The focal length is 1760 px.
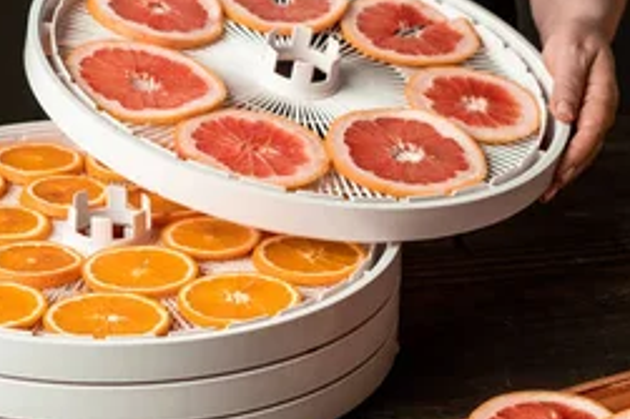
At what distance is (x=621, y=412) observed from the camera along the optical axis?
4.29ft

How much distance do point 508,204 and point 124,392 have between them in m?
0.36

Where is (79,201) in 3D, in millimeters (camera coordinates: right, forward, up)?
(-188, 1395, 6)

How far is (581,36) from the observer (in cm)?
161

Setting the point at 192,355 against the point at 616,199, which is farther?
the point at 616,199

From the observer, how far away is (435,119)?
4.75 ft

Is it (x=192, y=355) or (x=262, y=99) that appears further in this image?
(x=262, y=99)

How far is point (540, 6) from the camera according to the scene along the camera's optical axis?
172 cm

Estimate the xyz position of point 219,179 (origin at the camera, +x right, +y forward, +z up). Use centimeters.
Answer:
(-7, 131, 2)

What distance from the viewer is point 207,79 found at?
144 cm

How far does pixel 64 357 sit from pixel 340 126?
341mm

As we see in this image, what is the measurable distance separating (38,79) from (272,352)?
306 millimetres

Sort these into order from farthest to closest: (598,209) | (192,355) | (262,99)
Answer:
1. (598,209)
2. (262,99)
3. (192,355)

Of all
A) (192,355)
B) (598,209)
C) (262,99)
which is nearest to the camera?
(192,355)

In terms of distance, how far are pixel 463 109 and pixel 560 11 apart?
0.77 ft

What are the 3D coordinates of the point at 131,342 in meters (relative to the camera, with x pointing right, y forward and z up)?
(-0.12, 1.20, -0.09)

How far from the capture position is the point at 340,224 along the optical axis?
1321mm

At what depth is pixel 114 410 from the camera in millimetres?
1224

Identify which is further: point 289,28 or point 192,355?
point 289,28

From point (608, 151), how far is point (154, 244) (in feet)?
2.26

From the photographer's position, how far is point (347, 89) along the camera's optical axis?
150 centimetres

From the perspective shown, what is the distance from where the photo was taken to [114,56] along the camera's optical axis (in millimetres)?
1433

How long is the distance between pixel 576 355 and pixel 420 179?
0.69 feet
